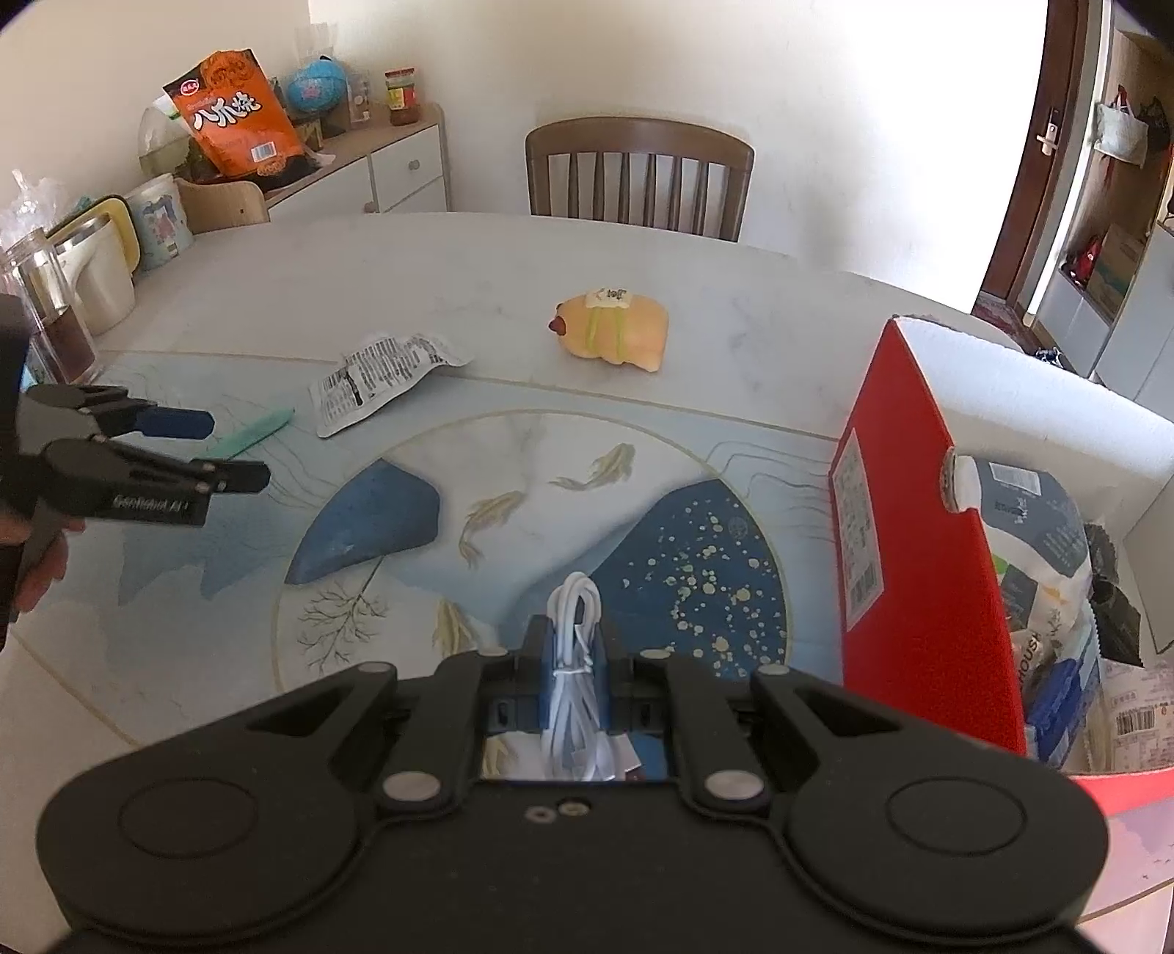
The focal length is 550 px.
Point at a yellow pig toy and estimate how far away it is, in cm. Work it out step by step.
Location: (617, 331)
Endpoints: (555, 313), (667, 337)
Size in pixels = √((667 - 555)² + (337 - 313)²) = 115 px
Real size ≈ 7.3 cm
Distance from the camera = focal length × real size / size in pixels = 550 × 7.3 / 115 = 34.9 cm
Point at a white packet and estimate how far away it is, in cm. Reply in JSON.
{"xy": [381, 379], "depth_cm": 32.9}
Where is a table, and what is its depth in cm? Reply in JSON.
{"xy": [241, 309], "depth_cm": 43.7}
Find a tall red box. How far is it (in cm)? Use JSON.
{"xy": [903, 514], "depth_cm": 18.5}
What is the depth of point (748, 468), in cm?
29.6
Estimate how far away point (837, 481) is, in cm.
26.9
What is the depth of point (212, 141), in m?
0.552
